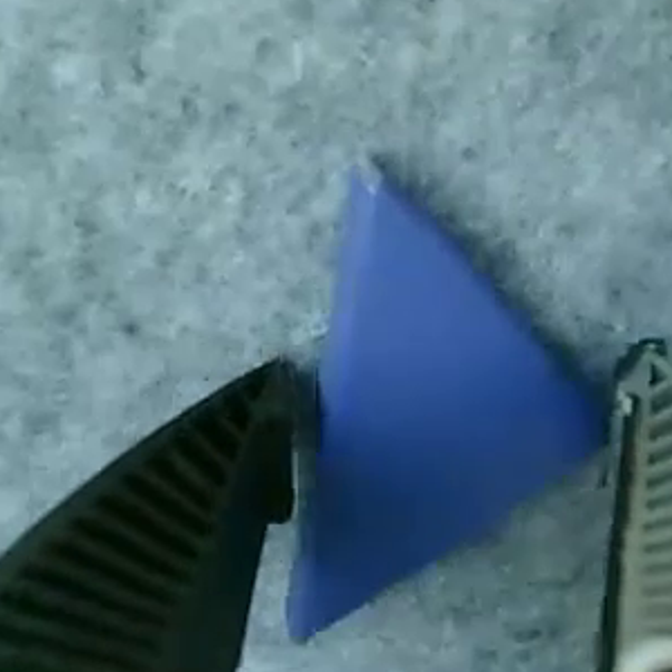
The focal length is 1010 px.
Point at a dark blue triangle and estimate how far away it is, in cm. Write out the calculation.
Pixel: (453, 417)
Endpoints: (321, 403), (603, 443)
Size in the image = sqrt((603 - 321)^2 + (443 - 403)^2) = 285 px
True size: about 3.4 cm
Depth = focal length * true size / size in the image = 1010 * 3.4 / 285 = 12.0 cm
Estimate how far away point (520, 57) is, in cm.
10.1
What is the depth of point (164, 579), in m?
0.092
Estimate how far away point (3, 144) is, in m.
0.101
